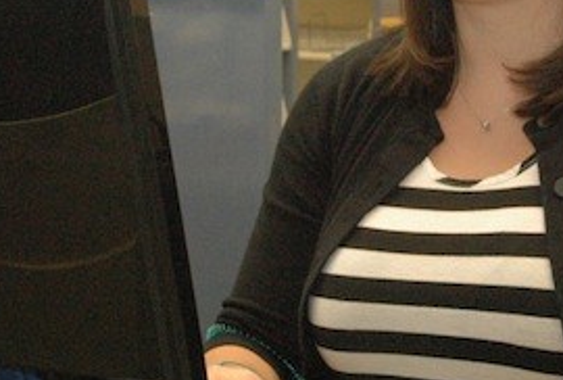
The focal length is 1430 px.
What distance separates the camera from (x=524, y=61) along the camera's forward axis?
4.69 feet

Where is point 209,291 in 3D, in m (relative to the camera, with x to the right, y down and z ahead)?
(-0.12, 0.17, 2.47)

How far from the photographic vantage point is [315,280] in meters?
1.45

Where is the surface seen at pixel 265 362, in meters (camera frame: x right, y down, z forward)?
(-0.02, 0.17, 1.44)

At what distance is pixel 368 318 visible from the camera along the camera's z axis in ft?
4.67

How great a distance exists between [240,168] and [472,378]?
1.03 metres

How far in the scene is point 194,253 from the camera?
245cm

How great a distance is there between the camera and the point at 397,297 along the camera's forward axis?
141cm

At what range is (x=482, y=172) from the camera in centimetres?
143

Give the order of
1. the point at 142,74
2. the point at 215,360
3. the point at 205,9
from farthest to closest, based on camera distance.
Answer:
the point at 205,9 > the point at 215,360 > the point at 142,74

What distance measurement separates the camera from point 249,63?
2.31m

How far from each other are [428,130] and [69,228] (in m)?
0.73

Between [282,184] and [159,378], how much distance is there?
2.33 ft

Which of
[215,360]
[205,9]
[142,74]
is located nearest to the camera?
[142,74]

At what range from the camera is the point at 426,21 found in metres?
1.51

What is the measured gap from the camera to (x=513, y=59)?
1.43 metres

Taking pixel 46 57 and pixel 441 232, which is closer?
pixel 46 57

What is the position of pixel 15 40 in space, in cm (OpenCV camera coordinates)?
(-14, -8, 76)

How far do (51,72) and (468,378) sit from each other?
755mm

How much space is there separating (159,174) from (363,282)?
0.69 m

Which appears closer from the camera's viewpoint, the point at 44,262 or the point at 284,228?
the point at 44,262

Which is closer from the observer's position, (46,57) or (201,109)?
(46,57)

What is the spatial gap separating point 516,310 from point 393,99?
10.5 inches
